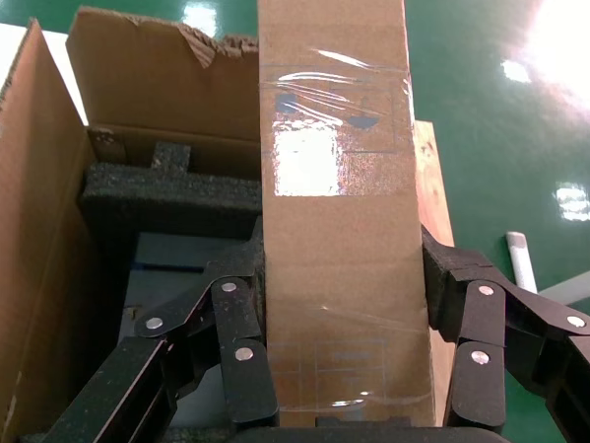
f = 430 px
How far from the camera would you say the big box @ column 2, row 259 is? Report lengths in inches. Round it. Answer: 13 in.
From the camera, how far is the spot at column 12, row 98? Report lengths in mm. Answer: 318 mm.
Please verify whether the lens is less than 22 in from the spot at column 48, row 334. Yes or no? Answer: Yes.
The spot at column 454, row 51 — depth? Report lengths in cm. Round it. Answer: 166 cm.
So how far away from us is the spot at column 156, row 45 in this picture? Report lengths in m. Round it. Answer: 0.39 m.
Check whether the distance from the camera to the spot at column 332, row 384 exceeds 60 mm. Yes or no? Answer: Yes.
